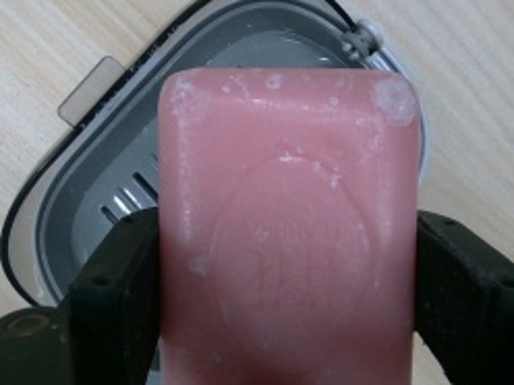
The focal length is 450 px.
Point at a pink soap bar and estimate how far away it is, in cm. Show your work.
Location: (287, 145)
Edge pixels: (162, 253), (413, 253)
Apparent size = 413 - 162 = 251 px
True size ≈ 4.8 cm
Distance from the camera = focal length × true size / apparent size = 450 × 4.8 / 251 = 8.6 cm
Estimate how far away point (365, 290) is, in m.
0.08
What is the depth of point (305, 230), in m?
0.08
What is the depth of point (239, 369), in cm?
8.6
